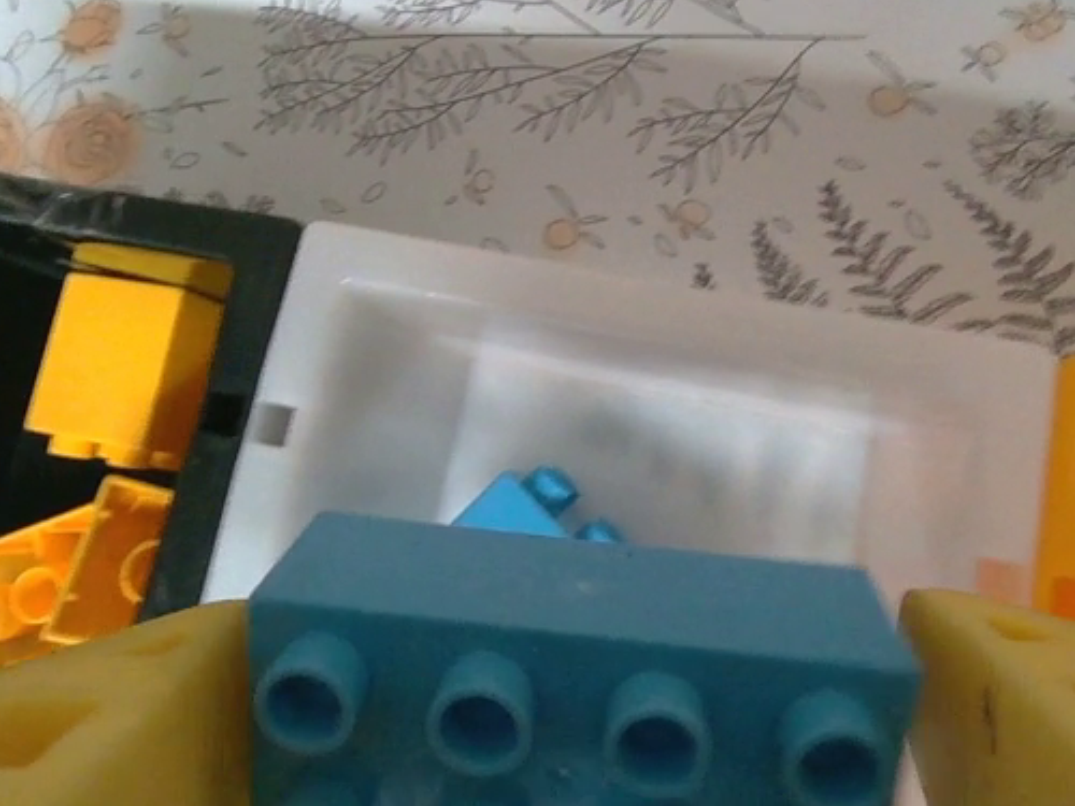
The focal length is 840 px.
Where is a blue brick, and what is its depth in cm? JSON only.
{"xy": [450, 675], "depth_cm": 7.4}
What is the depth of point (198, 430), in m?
0.141
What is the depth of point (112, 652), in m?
0.078
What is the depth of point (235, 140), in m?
0.240
